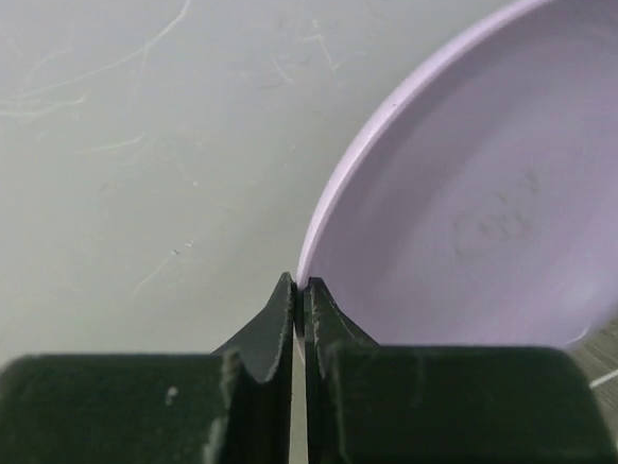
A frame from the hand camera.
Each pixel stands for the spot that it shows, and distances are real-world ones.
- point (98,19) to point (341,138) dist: 20.1 cm.
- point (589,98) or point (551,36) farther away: Point (589,98).
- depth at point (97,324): 35.0 cm.
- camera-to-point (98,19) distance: 23.4 cm.
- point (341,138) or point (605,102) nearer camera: Point (605,102).
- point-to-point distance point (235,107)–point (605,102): 22.4 cm.
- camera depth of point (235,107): 30.3 cm.
